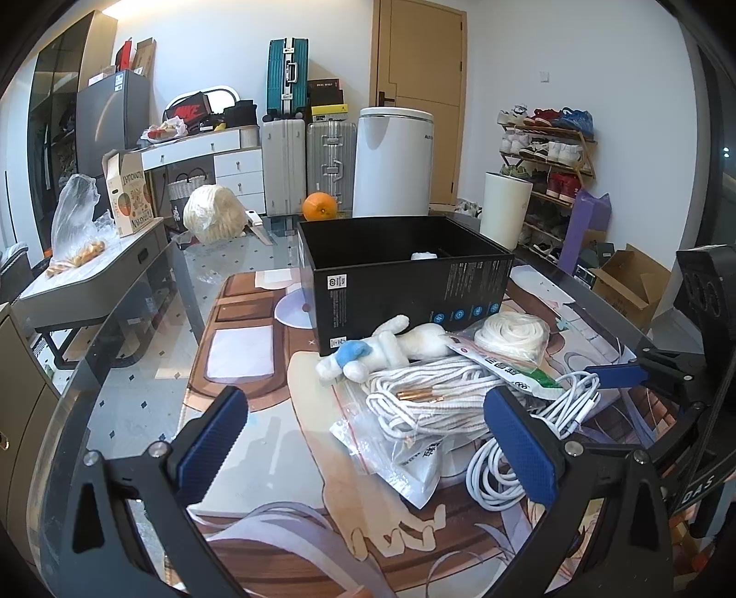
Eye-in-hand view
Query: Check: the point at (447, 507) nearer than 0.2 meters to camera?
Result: Yes
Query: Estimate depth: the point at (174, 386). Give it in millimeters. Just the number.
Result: 177
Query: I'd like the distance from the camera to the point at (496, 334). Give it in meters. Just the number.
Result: 0.205
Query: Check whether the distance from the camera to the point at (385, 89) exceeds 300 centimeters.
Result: No
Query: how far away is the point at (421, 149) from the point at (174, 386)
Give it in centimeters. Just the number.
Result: 47.0
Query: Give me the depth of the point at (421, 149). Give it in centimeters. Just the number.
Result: 41.6
